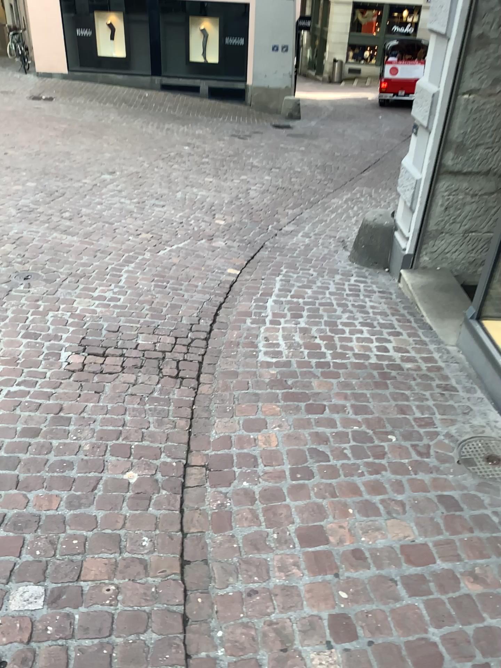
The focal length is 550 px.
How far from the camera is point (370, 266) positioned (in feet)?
14.6

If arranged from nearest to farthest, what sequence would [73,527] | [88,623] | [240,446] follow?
[88,623] < [73,527] < [240,446]

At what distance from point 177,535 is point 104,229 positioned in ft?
11.4

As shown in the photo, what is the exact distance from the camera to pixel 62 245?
14.4ft

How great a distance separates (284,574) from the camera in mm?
1731

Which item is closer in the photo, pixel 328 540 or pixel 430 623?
pixel 430 623

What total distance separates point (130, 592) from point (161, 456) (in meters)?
0.64

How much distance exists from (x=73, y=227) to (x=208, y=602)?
3827mm

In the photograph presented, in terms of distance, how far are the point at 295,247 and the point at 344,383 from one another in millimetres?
2317

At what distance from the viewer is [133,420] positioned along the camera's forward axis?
7.99 ft

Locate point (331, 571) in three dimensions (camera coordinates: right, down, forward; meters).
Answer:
(0.26, 0.77, 1.74)

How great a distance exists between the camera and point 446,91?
3.49 metres

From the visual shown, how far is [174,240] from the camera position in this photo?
4773 millimetres

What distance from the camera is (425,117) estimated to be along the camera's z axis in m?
3.63

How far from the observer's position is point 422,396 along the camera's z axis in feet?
8.80

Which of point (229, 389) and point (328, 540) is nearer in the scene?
point (328, 540)

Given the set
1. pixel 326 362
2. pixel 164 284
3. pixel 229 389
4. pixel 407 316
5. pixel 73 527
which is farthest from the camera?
pixel 164 284

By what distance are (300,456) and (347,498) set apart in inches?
11.4

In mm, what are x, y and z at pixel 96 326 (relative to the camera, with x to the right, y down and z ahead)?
(-892, -3, 3230)

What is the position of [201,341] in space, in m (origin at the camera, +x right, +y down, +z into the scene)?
(-0.28, 0.09, 3.17)

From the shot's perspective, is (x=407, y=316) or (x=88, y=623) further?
(x=407, y=316)

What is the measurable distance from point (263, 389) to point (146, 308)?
116 cm

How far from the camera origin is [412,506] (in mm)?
2002
